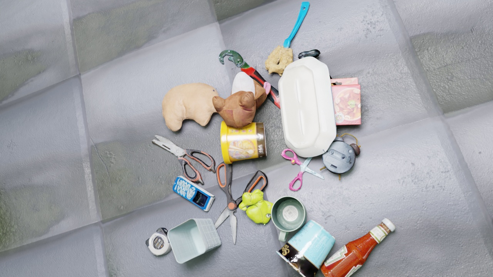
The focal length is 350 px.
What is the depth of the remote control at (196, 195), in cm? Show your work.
Edge pixels: (174, 181), (211, 204)
Physical size parallel to the image plane: about 12.4 cm
Size in pixels = sqrt((211 - 174)^2 + (204 - 181)^2) = 44 px
Depth = focal length * physical size / size in pixels = 350 * 12.4 / 44 = 98.6 cm
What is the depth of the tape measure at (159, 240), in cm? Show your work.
Edge pixels: (159, 228), (158, 255)
Physical size parallel to the image plane: about 7.8 cm
Size in pixels = sqrt((159 - 158)^2 + (255 - 228)^2) = 27 px
Depth = focal length * physical size / size in pixels = 350 * 7.8 / 27 = 101.1 cm
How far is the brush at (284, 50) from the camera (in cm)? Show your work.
Edge pixels: (309, 5), (268, 72)
Physical size parallel to the image plane: about 22.9 cm
Size in pixels = sqrt((309 - 268)^2 + (72 - 5)^2) = 79 px
Depth = focal length * physical size / size in pixels = 350 * 22.9 / 79 = 101.5 cm
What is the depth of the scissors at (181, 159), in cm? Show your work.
Edge pixels: (152, 141), (215, 172)
Physical size parallel to the image plane: about 20.7 cm
Size in pixels = sqrt((215 - 152)^2 + (172 - 141)^2) = 70 px
Depth = focal length * physical size / size in pixels = 350 * 20.7 / 70 = 103.5 cm
